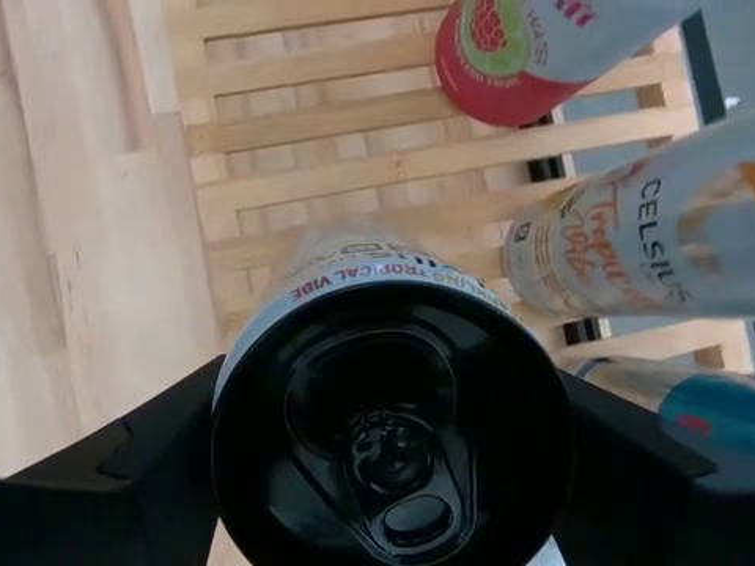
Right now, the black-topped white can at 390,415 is 3.3 cm from the gripper tips.
